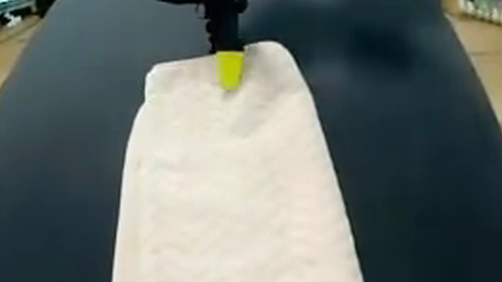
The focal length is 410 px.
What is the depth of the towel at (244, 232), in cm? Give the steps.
True span ≈ 20.5 cm
Edges: (112, 266), (344, 208)
Span in pixels = sqrt((344 - 112)^2 + (266 - 208)^2) = 239 px
Distance = focal length * true span / span in pixels = 410 * 20.5 / 239 = 35.2 cm
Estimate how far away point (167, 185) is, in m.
0.373
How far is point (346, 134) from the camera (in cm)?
40.7
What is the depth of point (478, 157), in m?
0.371
